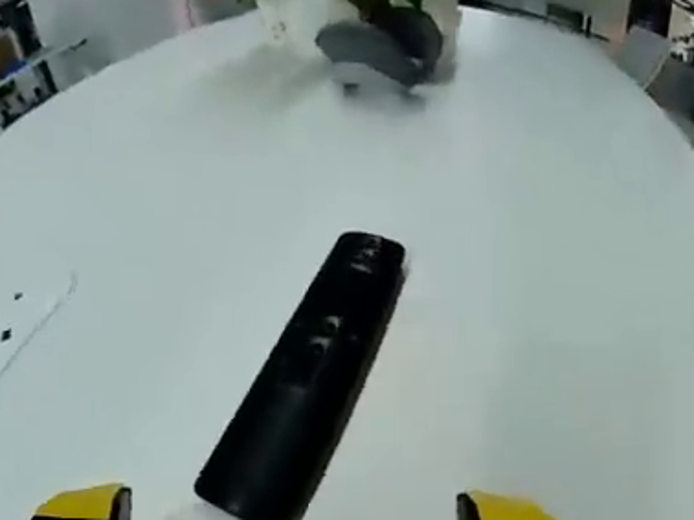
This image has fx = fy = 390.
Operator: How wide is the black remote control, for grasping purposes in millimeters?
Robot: Just about 39mm.
